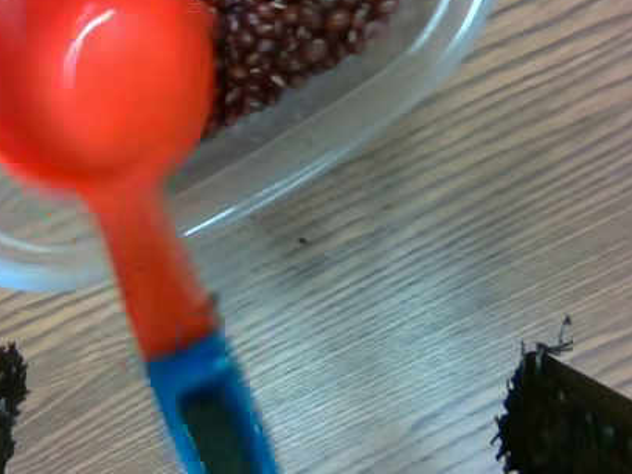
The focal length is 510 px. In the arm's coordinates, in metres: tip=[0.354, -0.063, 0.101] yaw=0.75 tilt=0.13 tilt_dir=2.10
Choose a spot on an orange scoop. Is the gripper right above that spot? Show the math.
Orange scoop: pixel (90, 52)
Going straight down, the gripper lands at: (263, 199)
Gap right in the picture ≈ -0.044 m
Gap up in the picture ≈ 0.057 m
Picture right, in the arm's axes = (cos(yaw), sin(yaw)) = (cos(0.75), sin(0.75)) = (0.732, 0.682)
Picture up, in the arm's axes = (-sin(yaw), cos(yaw)) = (-0.682, 0.732)
Move = gap right × picture right + gap up × picture up = -0.044 × (0.732, 0.682) + 0.057 × (-0.682, 0.732) = (-0.071, 0.012) m
Target = tip + move = (0.354, -0.063) + (-0.071, 0.012) = (0.283, -0.051) m
Distance to move = √((-0.071)² + 0.012²) = 0.072 m
Lined up (within 0.02 m)? 0.072 ≥ 0.02, so no
